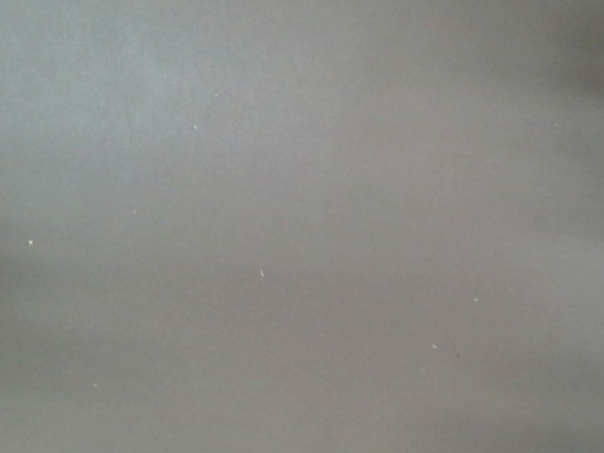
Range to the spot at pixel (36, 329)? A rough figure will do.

61 cm

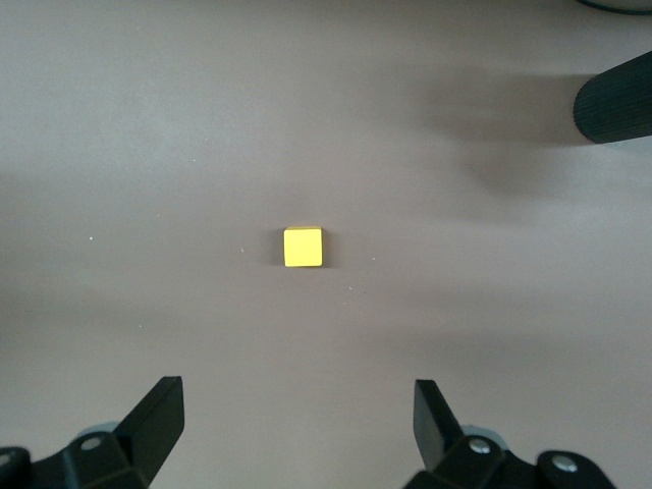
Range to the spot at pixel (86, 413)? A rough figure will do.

61 cm

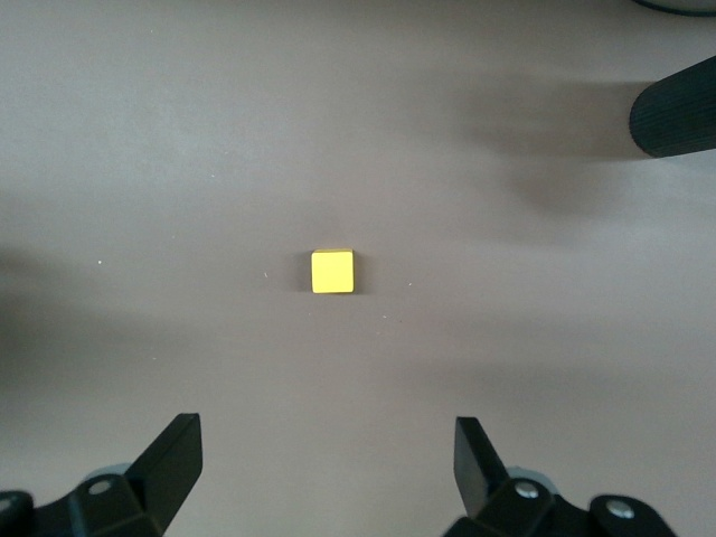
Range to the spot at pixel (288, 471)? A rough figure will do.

62 cm

